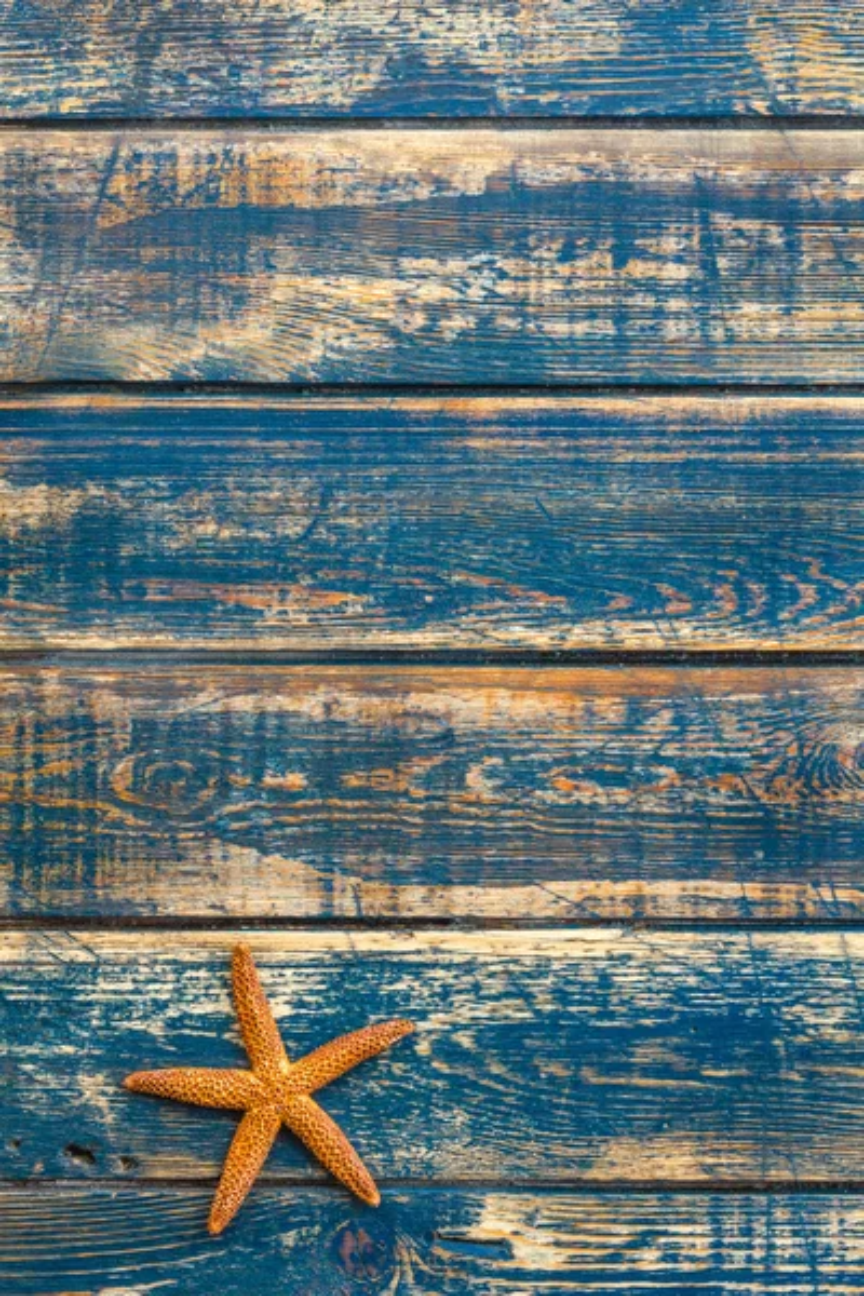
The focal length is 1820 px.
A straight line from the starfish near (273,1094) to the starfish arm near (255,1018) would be 1 inch long.
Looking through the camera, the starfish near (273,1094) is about 26 inches away.
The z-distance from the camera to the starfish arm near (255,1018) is 26 inches.
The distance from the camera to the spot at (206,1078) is 26 inches.
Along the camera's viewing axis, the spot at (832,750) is 27 inches out.
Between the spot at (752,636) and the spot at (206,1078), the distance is 10 inches.
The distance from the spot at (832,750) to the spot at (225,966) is 9 inches.
